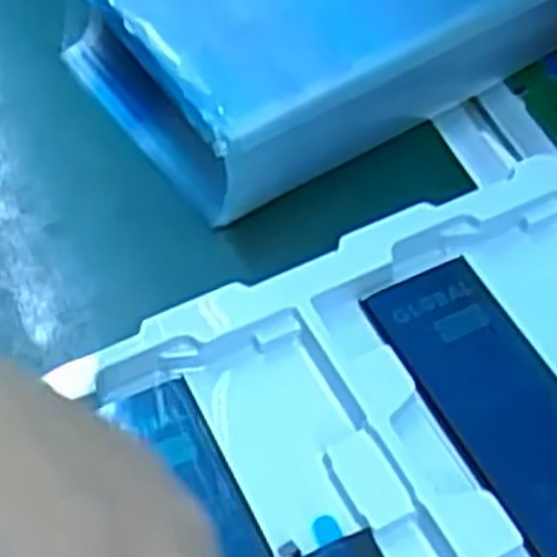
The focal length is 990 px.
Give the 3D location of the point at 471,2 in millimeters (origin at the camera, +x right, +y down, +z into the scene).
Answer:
(77, -111, 397)

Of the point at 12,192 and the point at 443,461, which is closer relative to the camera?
the point at 443,461

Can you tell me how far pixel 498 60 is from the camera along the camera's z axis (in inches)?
16.31

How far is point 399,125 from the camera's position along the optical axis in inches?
15.72

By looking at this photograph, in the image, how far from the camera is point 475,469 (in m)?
0.283

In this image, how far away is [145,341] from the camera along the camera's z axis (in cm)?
29.7

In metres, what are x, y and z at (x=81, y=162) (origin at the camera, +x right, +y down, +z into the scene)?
(-0.079, -0.046, 0.391)

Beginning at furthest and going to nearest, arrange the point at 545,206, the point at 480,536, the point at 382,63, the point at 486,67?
the point at 486,67 → the point at 382,63 → the point at 545,206 → the point at 480,536

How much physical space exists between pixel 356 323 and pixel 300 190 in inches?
3.56

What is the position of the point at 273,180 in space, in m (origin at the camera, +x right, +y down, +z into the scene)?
(-0.002, -0.037, 0.371)

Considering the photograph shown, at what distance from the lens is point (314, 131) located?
0.369m

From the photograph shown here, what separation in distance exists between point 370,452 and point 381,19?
18.1cm

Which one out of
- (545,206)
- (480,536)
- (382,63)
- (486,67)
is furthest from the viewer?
(486,67)

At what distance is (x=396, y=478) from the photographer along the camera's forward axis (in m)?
0.279

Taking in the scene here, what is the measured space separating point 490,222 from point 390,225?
0.035 m

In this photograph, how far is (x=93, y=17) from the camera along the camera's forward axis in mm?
413

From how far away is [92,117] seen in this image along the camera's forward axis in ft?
1.335

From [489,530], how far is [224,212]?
0.154 meters

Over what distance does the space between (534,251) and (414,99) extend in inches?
3.80

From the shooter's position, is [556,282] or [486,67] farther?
[486,67]

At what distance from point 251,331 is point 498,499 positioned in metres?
0.087

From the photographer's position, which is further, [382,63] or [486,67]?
[486,67]

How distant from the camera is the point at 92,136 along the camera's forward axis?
0.400 metres
